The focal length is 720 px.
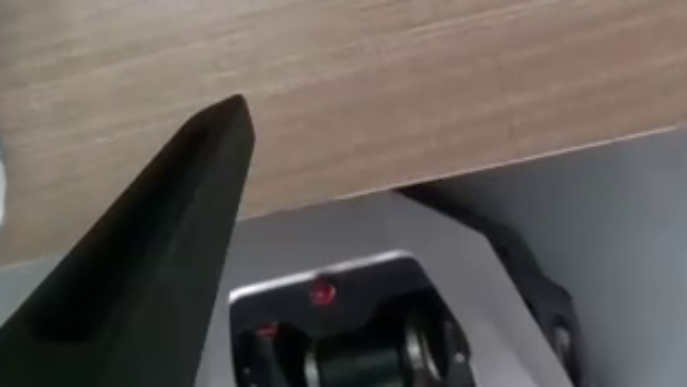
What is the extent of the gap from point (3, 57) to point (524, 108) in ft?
0.84

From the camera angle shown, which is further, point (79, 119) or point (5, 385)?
point (79, 119)

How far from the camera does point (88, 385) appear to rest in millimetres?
77

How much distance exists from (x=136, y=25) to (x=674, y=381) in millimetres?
998

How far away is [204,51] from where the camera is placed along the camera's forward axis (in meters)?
0.35

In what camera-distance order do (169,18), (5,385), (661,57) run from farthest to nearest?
(169,18)
(661,57)
(5,385)

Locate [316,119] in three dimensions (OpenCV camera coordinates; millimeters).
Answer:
(-11, -35, 342)

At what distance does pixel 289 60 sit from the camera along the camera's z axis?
13.36 inches

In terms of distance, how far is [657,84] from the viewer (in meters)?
0.29

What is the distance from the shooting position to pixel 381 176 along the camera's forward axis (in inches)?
13.31

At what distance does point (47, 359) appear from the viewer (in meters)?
0.08

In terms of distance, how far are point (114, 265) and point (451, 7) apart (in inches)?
9.81

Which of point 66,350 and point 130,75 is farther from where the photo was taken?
point 130,75

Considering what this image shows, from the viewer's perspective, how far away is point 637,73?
11.52 inches

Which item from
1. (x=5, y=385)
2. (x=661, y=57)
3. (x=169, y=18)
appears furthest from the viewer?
(x=169, y=18)

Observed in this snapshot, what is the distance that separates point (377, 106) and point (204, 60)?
0.09 m

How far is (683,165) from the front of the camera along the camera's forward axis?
0.98 metres

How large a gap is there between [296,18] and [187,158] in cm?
23.9

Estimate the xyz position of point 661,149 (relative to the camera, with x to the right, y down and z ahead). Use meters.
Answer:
(0.462, -0.063, 0.983)

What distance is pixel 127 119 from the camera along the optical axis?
37.2 centimetres

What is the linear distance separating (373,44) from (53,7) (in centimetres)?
15.8

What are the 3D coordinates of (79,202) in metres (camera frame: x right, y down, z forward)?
(-0.130, 0.004, 0.390)

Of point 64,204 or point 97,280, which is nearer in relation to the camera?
point 97,280
